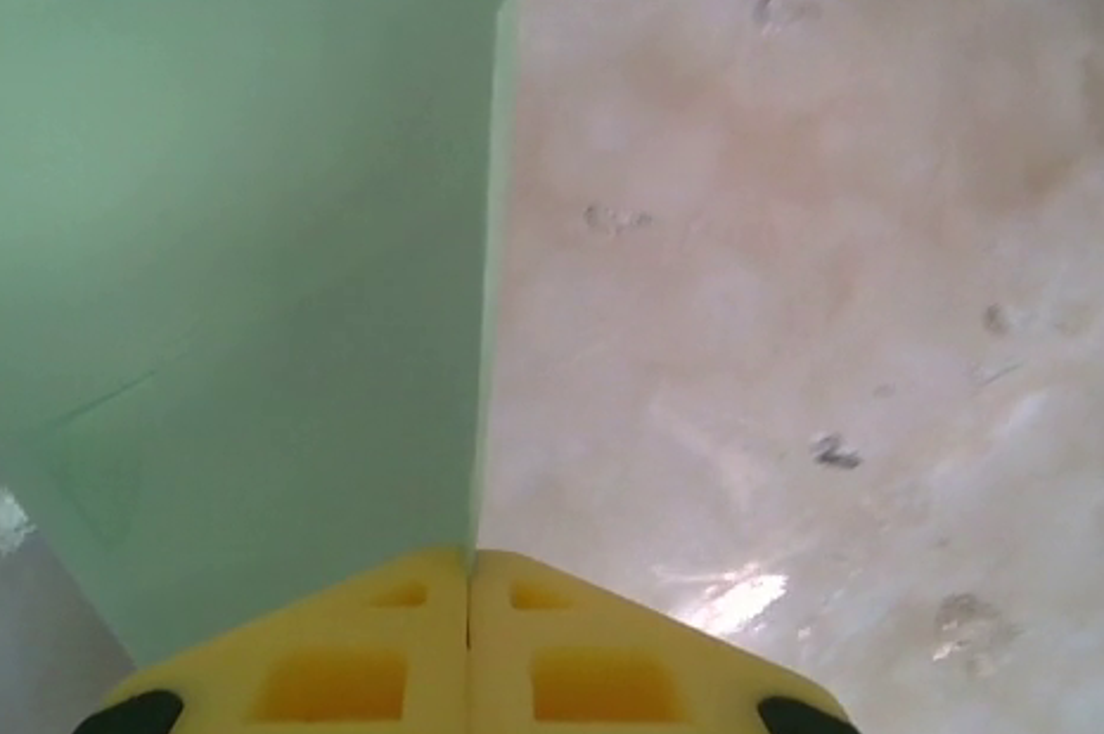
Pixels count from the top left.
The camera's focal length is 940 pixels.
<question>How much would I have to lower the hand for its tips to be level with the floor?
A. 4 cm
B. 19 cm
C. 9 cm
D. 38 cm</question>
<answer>A</answer>
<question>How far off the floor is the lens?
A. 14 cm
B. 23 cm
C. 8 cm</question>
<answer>A</answer>
